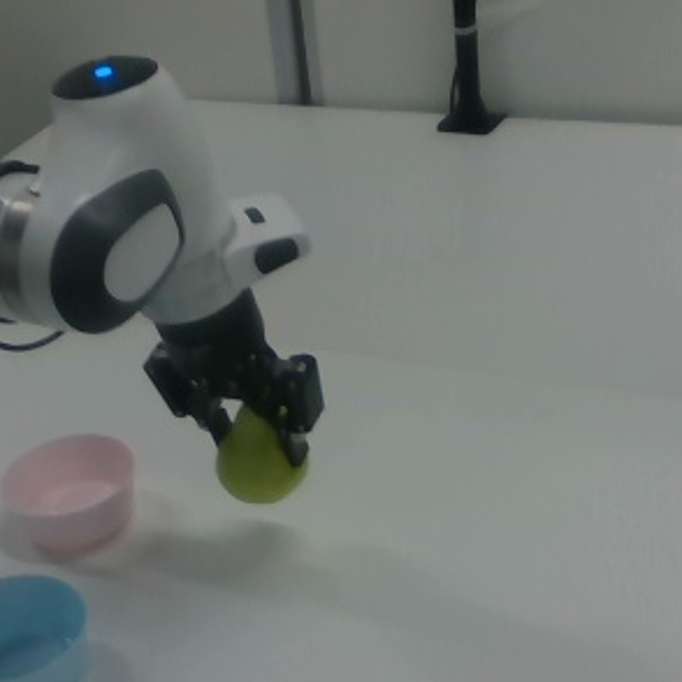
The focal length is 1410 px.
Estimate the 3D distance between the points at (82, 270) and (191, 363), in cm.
18.2
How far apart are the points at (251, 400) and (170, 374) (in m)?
0.07
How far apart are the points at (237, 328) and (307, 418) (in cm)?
9.4
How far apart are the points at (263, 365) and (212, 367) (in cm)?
4.0
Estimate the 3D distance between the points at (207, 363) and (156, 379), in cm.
9.3
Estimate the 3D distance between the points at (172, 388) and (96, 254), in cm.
26.1
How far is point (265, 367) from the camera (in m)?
1.03
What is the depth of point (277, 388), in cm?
106.6
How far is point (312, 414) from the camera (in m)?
1.06
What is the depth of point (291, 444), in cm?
107.9
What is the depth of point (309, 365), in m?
1.03
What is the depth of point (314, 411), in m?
1.06
